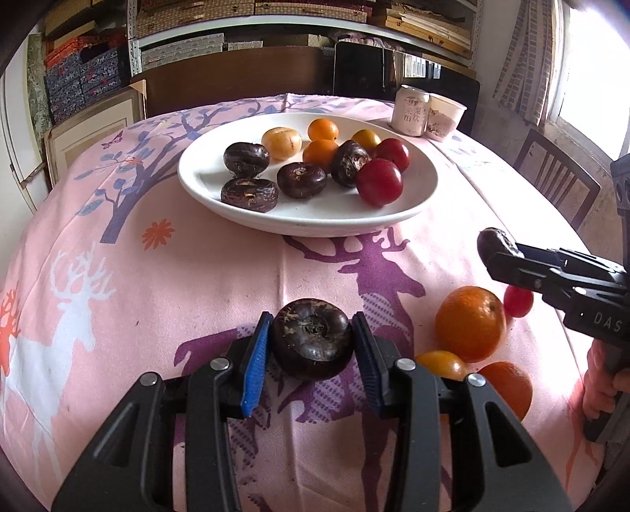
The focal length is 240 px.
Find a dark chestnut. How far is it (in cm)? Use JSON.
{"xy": [311, 345], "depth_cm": 9.8}
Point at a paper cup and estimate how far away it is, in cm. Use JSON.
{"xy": [445, 112], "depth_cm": 32.3}
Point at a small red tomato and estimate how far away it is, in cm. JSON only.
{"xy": [379, 182], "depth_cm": 17.8}
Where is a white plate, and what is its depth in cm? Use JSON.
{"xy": [338, 212], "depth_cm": 19.1}
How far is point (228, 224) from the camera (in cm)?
18.5
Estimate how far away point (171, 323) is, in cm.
12.8
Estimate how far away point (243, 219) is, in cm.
14.1
